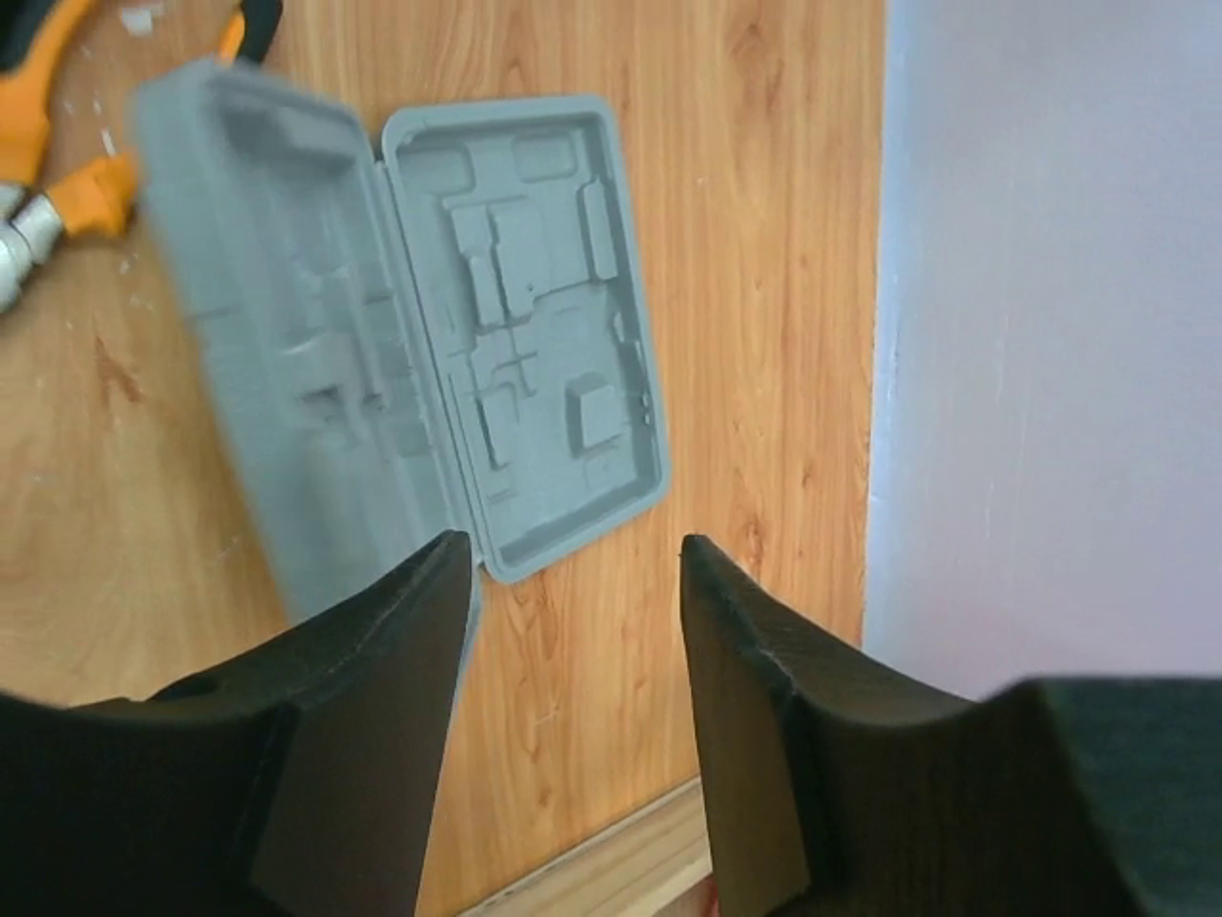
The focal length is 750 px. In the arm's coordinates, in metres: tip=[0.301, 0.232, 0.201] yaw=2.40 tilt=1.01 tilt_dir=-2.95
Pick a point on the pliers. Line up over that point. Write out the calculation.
Pliers: at (86, 201)
Where the gripper would land: (258, 463)
Gap right in the picture ≈ -0.051 m
Gap up in the picture ≈ 0.086 m
Picture right, in the arm's axes = (cos(yaw), sin(yaw)) = (cos(2.40), sin(2.40)) = (-0.737, 0.675)
Picture up, in the arm's axes = (-sin(yaw), cos(yaw)) = (-0.675, -0.737)
Move = gap right × picture right + gap up × picture up = -0.051 × (-0.737, 0.675) + 0.086 × (-0.675, -0.737) = (-0.020, -0.098) m
Goal = tip + move = (0.301, 0.232) + (-0.020, -0.098) = (0.281, 0.134) m
Distance to move = √((-0.020)² + (-0.098)²) = 0.100 m
Already lined up (within 0.02 m)? 0.100 ≥ 0.02, so no
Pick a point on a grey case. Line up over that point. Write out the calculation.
Grey case: at (417, 316)
Where the gripper would land: (258, 463)
Gap right in the picture ≈ 0.055 m
Gap up in the picture ≈ 0.056 m
Picture right, in the arm's axes = (cos(yaw), sin(yaw)) = (cos(2.40), sin(2.40)) = (-0.737, 0.675)
Picture up, in the arm's axes = (-sin(yaw), cos(yaw)) = (-0.675, -0.737)
Move = gap right × picture right + gap up × picture up = 0.055 × (-0.737, 0.675) + 0.056 × (-0.675, -0.737) = (-0.078, -0.004) m
Goal = tip + move = (0.301, 0.232) + (-0.078, -0.004) = (0.223, 0.228) m
Distance to move = √((-0.078)² + (-0.004)²) = 0.078 m
Already lined up (within 0.02 m)? 0.078 ≥ 0.02, so no
